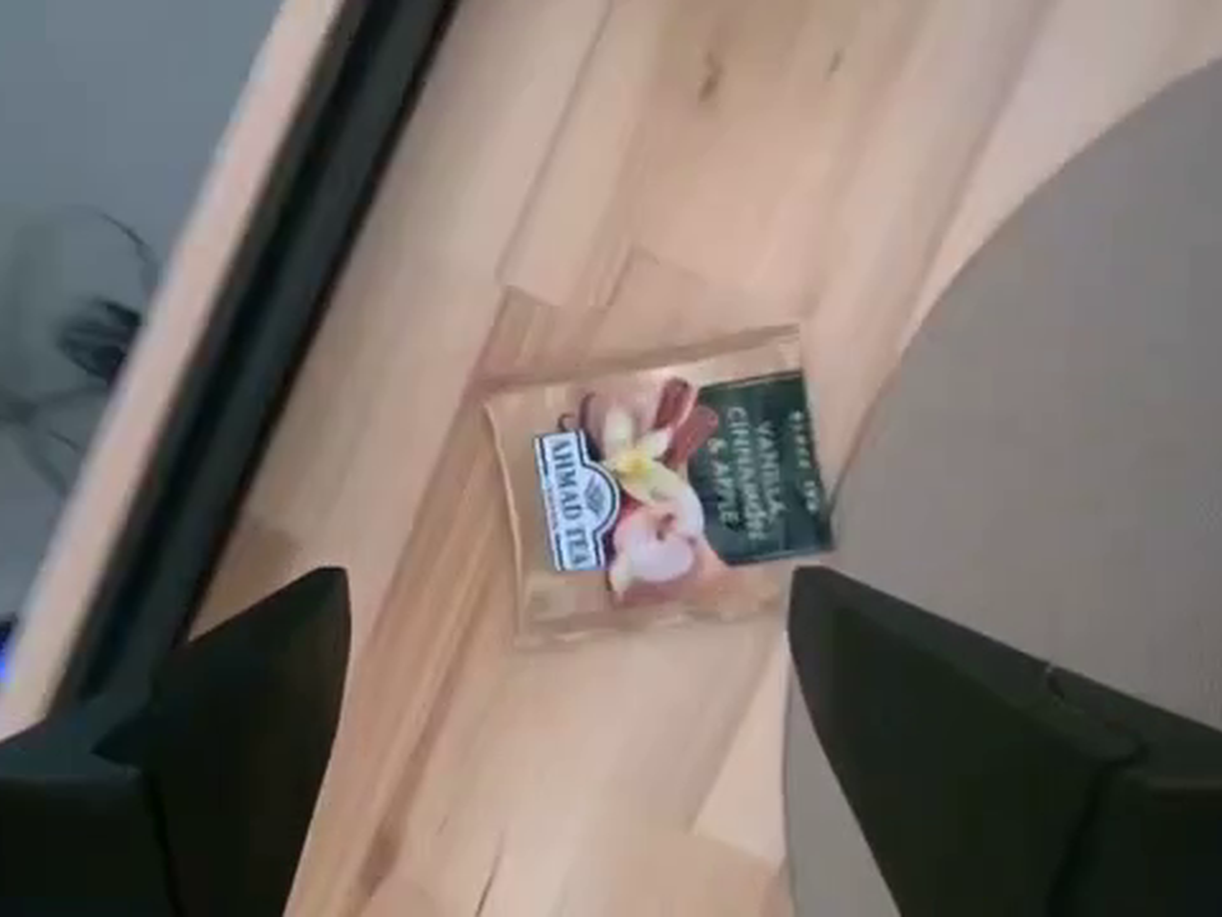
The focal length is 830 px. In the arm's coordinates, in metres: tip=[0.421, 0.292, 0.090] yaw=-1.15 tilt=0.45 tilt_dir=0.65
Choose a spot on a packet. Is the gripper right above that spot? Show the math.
Packet: pixel (670, 477)
Spot straight below the gripper: (584, 577)
Error right in the picture ≈ 0.020 m
Error up in the picture ≈ 0.024 m
Picture right, in the arm's axes = (cos(yaw), sin(yaw)) = (cos(-1.15), sin(-1.15)) = (0.408, -0.913)
Picture up, in the arm's axes = (-sin(yaw), cos(yaw)) = (0.913, 0.408)
Move = error right × picture right + error up × picture up = 0.020 × (0.408, -0.913) + 0.024 × (0.913, 0.408) = (0.030, -0.008) m
Goal = tip + move = (0.421, 0.292) + (0.030, -0.008) = (0.451, 0.284) m
Distance to move = √(0.030² + (-0.008)²) = 0.031 m
Lined up (within 0.02 m)? 0.031 ≥ 0.02, so no
